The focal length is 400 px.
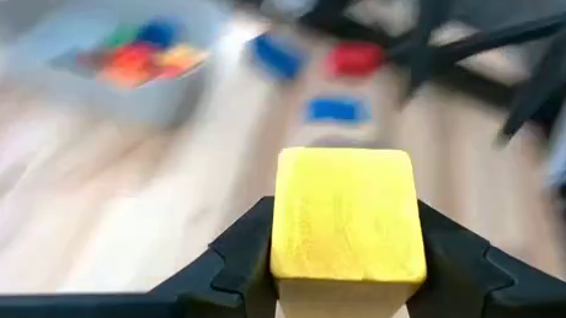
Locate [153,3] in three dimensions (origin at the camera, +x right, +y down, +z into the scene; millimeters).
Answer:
(-147, -178, 451)

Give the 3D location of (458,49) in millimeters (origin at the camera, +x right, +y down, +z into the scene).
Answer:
(248, -155, 549)

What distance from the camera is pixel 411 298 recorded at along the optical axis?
0.086 m

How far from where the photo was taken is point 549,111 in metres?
0.585

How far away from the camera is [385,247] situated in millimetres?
78

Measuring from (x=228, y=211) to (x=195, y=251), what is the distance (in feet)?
0.160

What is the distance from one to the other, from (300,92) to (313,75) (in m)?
0.041

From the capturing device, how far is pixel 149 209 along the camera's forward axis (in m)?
0.353

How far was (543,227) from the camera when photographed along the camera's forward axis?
0.488 m

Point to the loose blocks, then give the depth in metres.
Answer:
(337, 109), 0.470 metres

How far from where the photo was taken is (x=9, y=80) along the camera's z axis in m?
0.383

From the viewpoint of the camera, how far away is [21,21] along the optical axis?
40.9 centimetres

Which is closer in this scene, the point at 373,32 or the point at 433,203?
the point at 433,203

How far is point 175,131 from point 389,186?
35.0cm

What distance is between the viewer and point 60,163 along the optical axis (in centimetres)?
35.2

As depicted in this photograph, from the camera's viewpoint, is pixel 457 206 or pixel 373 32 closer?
pixel 457 206

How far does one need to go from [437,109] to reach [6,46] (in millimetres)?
523

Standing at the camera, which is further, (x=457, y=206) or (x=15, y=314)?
(x=457, y=206)
